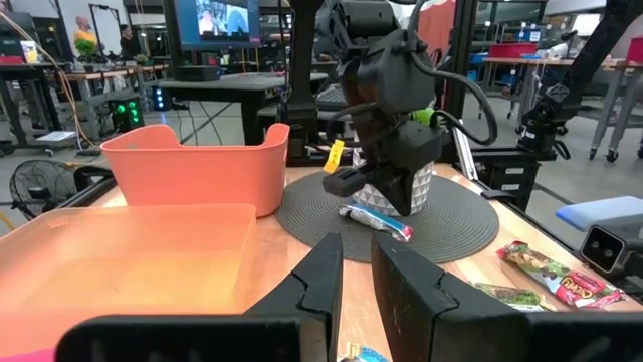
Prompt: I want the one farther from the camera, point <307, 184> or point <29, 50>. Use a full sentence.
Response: Between point <307, 184> and point <29, 50>, the object deeper in the scene is point <29, 50>.

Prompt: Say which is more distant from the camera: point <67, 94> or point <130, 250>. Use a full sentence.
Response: Looking at point <67, 94> and point <130, 250>, the one further back is point <67, 94>.

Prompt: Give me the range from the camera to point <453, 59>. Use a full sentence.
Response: Point <453, 59> appears at a camera distance of 68.8 centimeters.

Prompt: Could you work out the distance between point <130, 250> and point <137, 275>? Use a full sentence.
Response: Measured point to point, point <130, 250> and point <137, 275> are 5.7 centimeters apart.

